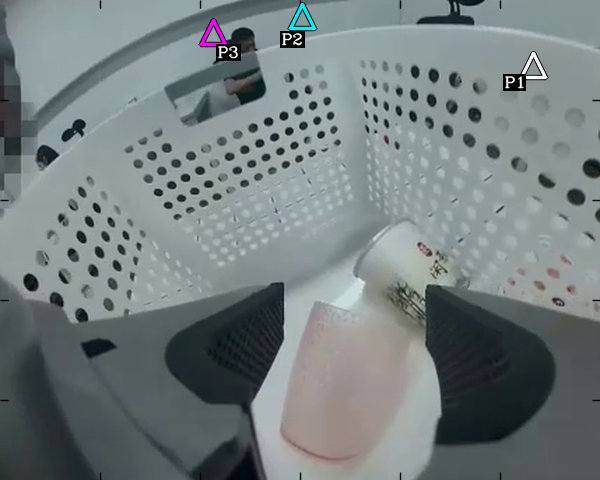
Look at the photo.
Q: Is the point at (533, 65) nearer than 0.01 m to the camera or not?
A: Nope.
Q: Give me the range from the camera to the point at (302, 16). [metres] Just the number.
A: 1.47
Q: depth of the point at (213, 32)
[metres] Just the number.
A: 1.44
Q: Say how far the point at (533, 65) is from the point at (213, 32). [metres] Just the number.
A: 2.56
